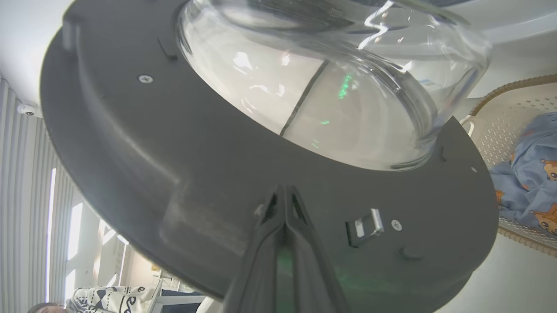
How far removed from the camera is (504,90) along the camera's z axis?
0.33 m

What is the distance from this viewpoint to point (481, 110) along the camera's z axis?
35.7 cm

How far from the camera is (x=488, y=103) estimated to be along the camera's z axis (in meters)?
0.35

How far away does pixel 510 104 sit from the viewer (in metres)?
0.34

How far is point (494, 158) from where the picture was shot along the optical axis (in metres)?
0.37

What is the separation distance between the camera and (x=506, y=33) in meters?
0.26
